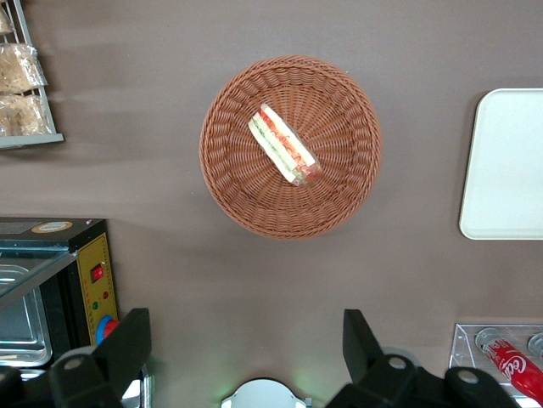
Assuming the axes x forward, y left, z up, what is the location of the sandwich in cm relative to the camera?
(48.2, -1.6, 7.5)
